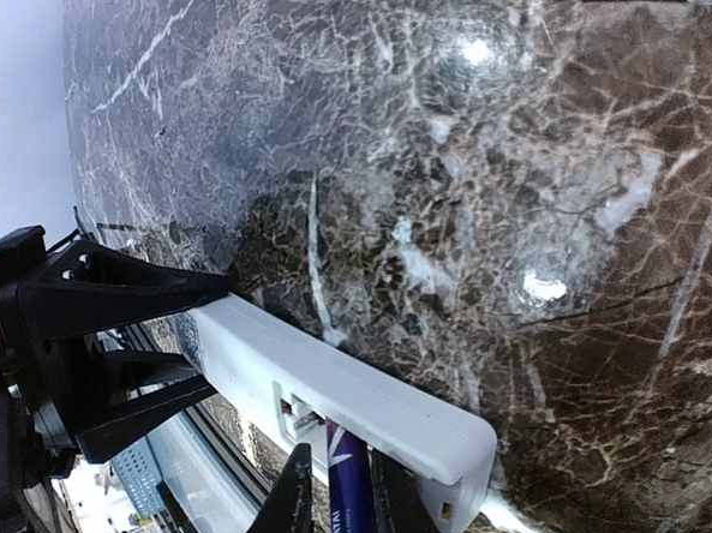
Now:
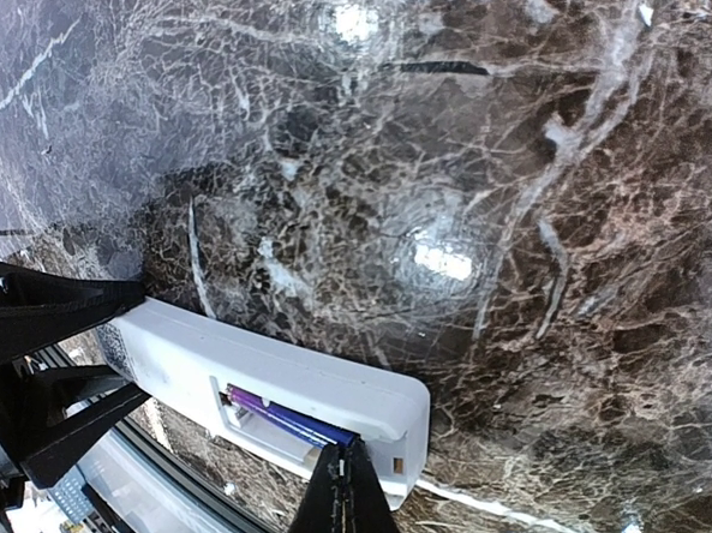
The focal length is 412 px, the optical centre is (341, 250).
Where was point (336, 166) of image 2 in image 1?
[502, 122]
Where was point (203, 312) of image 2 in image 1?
[313, 311]
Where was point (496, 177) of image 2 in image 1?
[705, 131]
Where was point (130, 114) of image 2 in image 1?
[251, 82]
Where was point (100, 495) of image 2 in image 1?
[174, 495]
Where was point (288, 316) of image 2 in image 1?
[421, 318]
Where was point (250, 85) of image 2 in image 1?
[394, 32]
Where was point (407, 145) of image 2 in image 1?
[594, 92]
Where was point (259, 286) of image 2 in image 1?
[389, 279]
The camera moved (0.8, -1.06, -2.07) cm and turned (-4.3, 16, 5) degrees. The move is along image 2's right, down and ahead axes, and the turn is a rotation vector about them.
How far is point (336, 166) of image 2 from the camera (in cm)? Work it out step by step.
Match in image 1: (502, 122)
Lens distortion: too large to triangulate
Depth ≈ 9.0 cm
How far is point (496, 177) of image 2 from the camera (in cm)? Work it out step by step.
Match in image 1: (705, 131)
Lens distortion: too large to triangulate
Depth ≈ 7.3 cm
